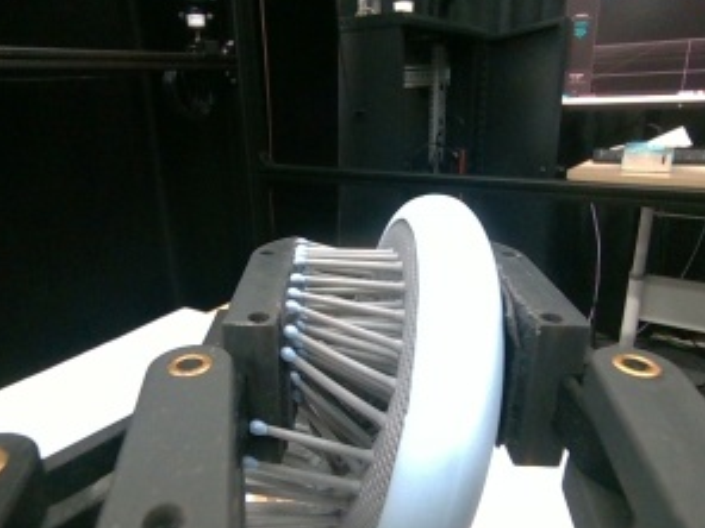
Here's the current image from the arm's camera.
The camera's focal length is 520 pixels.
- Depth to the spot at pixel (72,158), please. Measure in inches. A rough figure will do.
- 47 in
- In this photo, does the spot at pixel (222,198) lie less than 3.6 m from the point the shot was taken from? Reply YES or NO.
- YES
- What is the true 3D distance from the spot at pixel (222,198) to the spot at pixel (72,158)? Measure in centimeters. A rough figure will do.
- 48 cm
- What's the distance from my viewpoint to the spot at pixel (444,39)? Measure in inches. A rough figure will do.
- 72 in
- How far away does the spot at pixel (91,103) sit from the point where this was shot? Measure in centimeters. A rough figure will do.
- 120 cm
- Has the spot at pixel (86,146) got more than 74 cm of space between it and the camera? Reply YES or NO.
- YES
